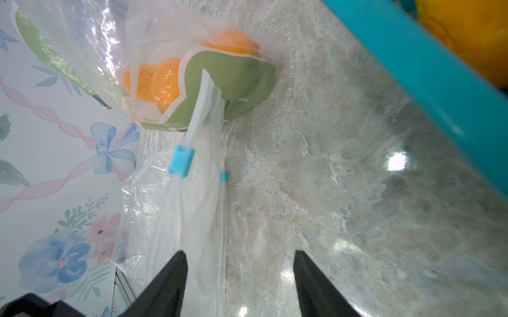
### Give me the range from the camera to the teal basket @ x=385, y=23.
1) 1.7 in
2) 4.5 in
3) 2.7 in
3) 2.7 in

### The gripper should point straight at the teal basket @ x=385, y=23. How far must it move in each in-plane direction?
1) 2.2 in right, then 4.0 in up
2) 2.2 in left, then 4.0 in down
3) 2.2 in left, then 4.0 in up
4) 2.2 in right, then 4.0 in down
1) 2.2 in right, then 4.0 in up

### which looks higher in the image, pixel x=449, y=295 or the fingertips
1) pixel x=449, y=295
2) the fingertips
2) the fingertips

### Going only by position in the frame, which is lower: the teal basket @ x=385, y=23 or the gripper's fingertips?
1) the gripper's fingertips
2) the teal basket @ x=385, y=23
1) the gripper's fingertips

